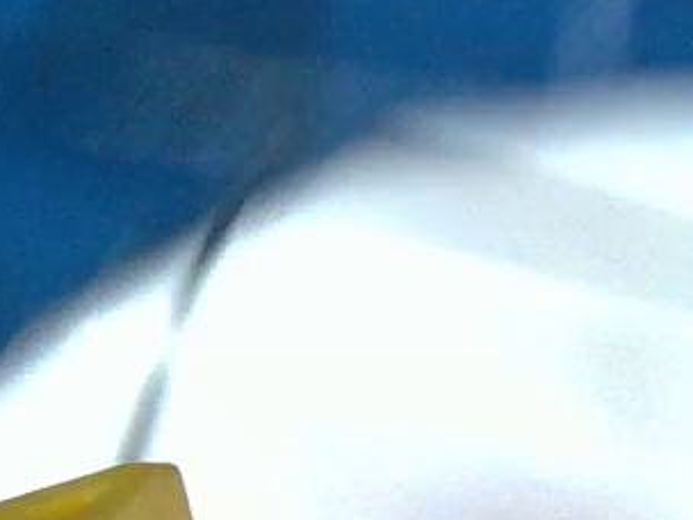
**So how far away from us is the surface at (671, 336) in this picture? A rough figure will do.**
15 centimetres

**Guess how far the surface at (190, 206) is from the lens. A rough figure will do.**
16 centimetres

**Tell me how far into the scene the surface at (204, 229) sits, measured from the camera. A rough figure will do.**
16 centimetres

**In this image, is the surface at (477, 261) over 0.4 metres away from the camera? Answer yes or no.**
no

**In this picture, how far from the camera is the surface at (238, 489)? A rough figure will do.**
16 centimetres

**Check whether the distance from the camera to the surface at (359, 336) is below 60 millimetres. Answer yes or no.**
no

